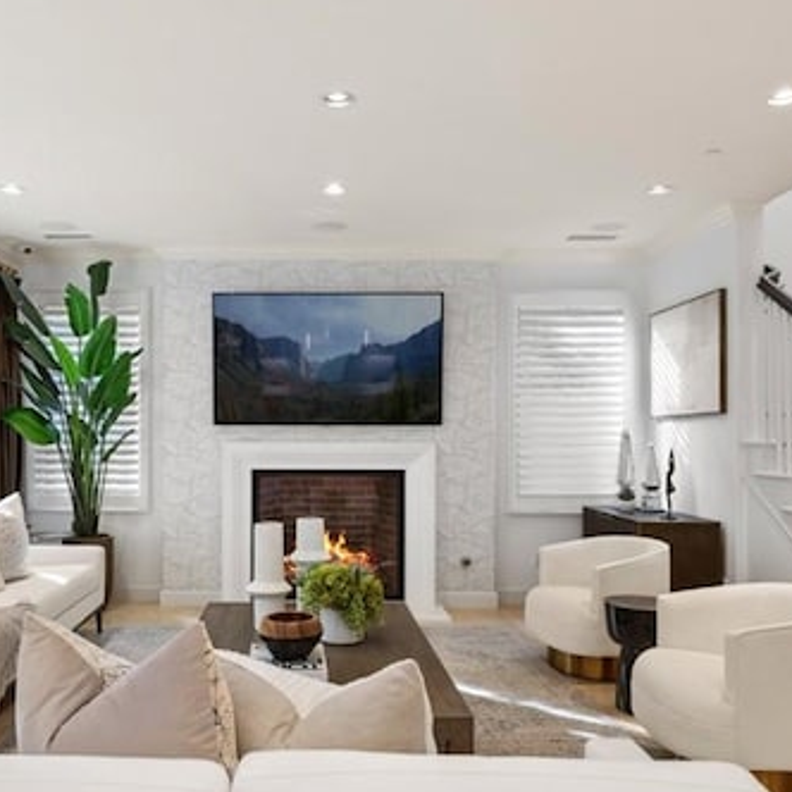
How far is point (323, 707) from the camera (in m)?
1.444
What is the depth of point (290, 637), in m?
2.939
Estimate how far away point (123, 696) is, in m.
1.451
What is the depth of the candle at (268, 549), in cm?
345.1
